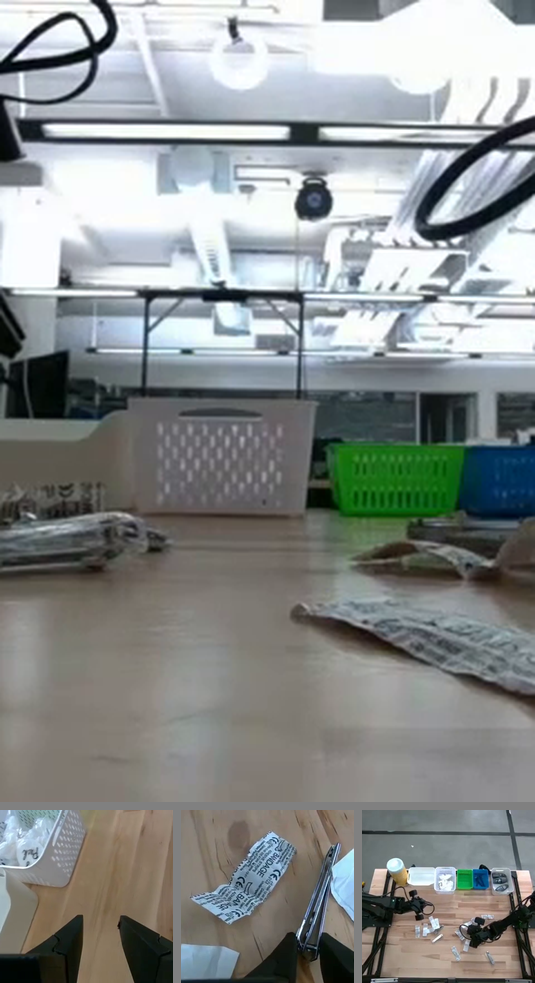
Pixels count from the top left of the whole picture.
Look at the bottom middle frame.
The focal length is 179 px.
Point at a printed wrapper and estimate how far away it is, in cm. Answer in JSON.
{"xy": [248, 879], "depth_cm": 11.7}
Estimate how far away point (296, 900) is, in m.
0.120
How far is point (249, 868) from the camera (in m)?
0.117
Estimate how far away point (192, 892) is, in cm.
11.8
